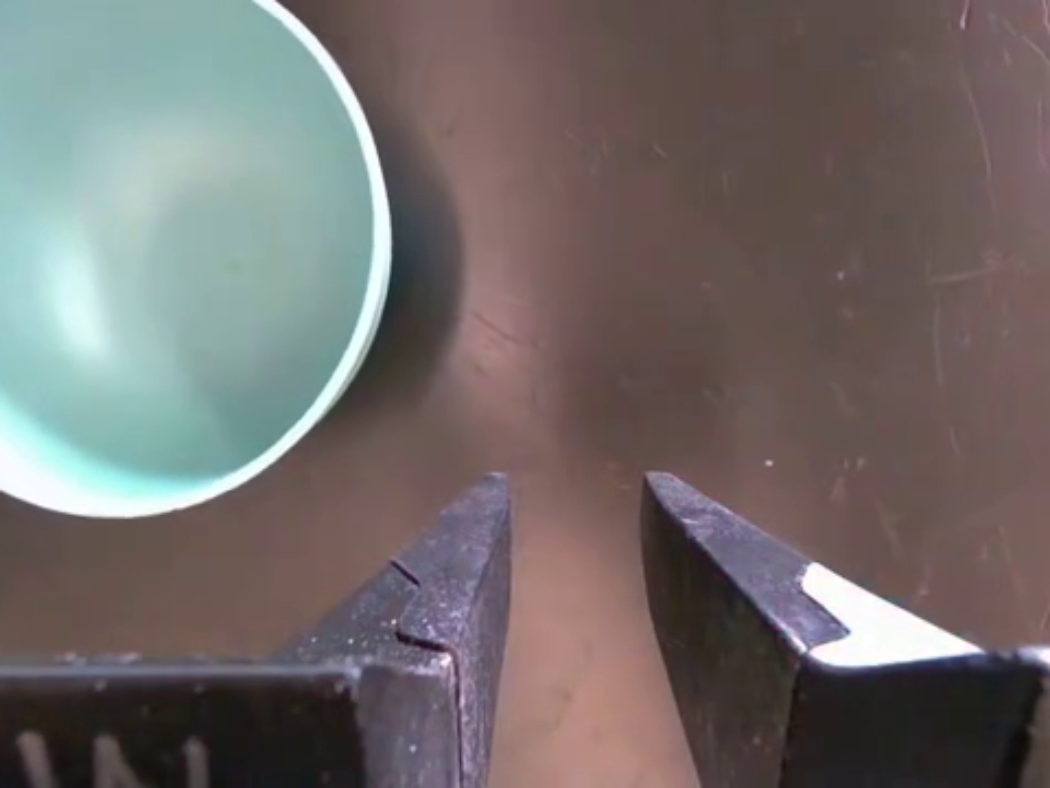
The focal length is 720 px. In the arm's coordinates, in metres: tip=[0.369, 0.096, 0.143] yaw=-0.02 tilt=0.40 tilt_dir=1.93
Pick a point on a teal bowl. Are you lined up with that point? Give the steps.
Teal bowl: pixel (114, 241)
Where the gripper would land: (617, 453)
Gap right in the image ≈ -0.176 m
Gap up in the image ≈ 0.075 m
Image right, in the arm's axes = (cos(yaw), sin(yaw)) = (cos(-0.02), sin(-0.02)) = (1.000, -0.020)
Image up, in the arm's axes = (-sin(yaw), cos(yaw)) = (0.020, 1.000)
Move = gap right · image right + gap up · image up = -0.176 · (1.000, -0.020) + 0.075 · (0.020, 1.000) = (-0.174, 0.079) m
New position = tip + move = (0.369, 0.096) + (-0.174, 0.079) = (0.195, 0.175) m
Distance to move = √((-0.174)² + 0.079²) = 0.191 m
Lined up (within 0.02 m)? 0.191 ≥ 0.02, so no
